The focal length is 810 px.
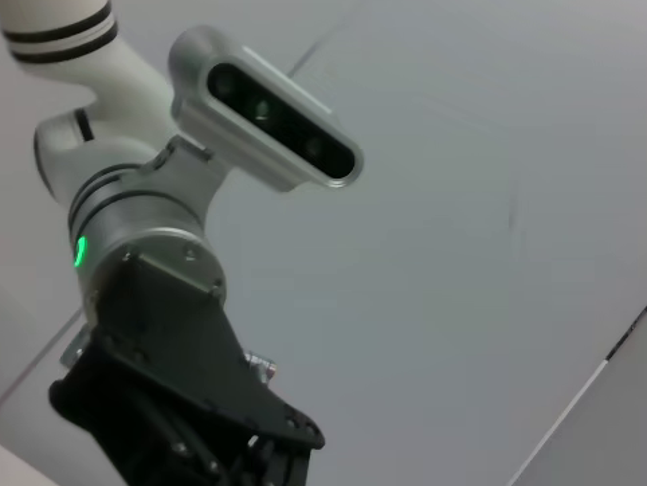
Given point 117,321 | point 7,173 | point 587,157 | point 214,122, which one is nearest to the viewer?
point 117,321

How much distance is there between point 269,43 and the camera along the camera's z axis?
68.4cm

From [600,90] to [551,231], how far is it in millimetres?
139

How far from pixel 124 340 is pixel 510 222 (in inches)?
23.42

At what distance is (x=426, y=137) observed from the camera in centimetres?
72.5

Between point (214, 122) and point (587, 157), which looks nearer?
point (214, 122)

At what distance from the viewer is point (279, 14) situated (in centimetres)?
68.2

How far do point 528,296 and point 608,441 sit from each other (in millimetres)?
149

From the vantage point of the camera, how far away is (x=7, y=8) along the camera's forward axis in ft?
0.980

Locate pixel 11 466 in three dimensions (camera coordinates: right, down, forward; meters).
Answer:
(-0.238, 0.170, 0.639)

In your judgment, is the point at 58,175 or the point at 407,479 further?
the point at 407,479

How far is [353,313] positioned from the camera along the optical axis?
2.425 feet

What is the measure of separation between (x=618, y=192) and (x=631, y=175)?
0.021 metres

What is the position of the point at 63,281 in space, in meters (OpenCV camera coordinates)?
(-0.211, 0.031, 0.673)

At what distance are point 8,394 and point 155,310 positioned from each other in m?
0.505

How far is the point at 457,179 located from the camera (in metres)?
0.738

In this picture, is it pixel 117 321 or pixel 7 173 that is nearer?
pixel 117 321

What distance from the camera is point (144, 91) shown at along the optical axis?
32.2 centimetres

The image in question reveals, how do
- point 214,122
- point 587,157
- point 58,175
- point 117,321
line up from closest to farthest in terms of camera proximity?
point 117,321 → point 214,122 → point 58,175 → point 587,157

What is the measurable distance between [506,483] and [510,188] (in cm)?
28.9

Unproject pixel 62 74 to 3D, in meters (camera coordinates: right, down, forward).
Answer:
(-0.099, -0.064, 0.313)

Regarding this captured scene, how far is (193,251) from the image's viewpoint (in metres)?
0.260

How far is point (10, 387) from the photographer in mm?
677
